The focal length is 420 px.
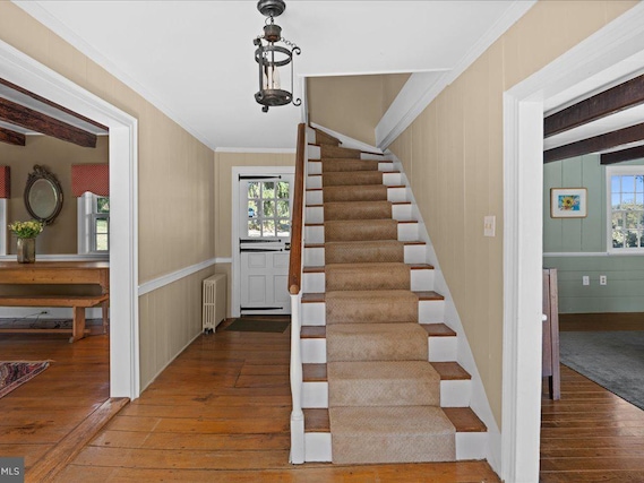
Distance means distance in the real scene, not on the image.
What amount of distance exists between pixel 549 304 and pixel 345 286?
57.8 inches

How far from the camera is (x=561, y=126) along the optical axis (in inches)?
142

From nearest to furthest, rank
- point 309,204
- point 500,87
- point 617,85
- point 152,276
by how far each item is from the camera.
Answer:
point 500,87 < point 617,85 < point 152,276 < point 309,204

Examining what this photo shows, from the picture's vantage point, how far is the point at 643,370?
3.77m

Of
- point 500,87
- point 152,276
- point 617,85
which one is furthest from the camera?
point 152,276

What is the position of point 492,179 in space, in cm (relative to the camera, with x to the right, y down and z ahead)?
(90, -33, 226)

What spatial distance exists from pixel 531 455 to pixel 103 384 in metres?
3.07

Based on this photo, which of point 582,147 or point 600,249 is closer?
point 582,147

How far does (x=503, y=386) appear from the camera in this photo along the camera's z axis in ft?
7.20

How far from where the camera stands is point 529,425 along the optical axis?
2090 millimetres

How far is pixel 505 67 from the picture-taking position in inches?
84.1

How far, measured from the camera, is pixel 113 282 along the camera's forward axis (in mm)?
3028

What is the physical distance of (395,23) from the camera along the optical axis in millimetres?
2212

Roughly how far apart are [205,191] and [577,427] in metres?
4.31

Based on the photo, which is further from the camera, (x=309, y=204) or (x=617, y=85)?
(x=309, y=204)

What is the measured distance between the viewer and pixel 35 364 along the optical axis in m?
3.80

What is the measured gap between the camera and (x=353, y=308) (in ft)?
10.1

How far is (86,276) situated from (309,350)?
302cm

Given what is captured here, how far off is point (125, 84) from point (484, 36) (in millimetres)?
2339

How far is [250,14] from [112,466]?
2465 mm

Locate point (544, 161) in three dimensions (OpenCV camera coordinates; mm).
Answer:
(2966, -1071, 5753)

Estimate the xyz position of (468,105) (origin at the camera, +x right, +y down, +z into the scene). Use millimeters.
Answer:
(880, -820, 2592)

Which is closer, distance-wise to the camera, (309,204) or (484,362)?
(484,362)
